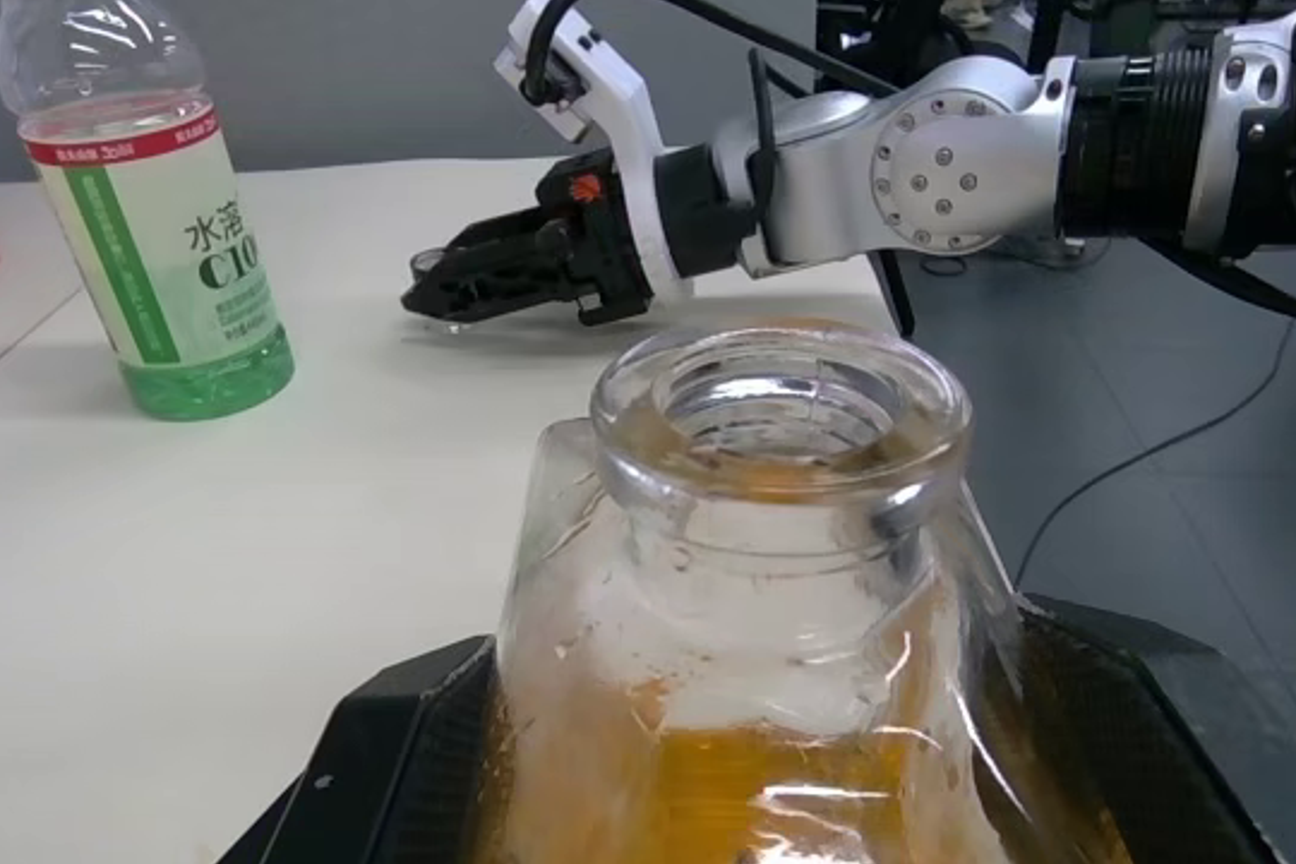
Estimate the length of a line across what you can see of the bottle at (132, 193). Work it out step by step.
Physical size ≈ 6.1 cm
Endpoints: (62, 224), (227, 152)
Apparent size = √((227 - 62)² + (224 - 152)²) = 180 px
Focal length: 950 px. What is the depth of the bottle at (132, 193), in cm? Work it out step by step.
Depth = focal length · physical size / apparent size = 950 · 6.1 / 180 = 32.2 cm
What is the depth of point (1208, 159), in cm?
29.0
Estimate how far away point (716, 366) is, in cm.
9.9
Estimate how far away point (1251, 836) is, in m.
0.061
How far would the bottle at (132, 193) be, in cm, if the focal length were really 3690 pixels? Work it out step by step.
Depth = focal length · physical size / apparent size = 3690 · 6.1 / 180 = 125.0 cm
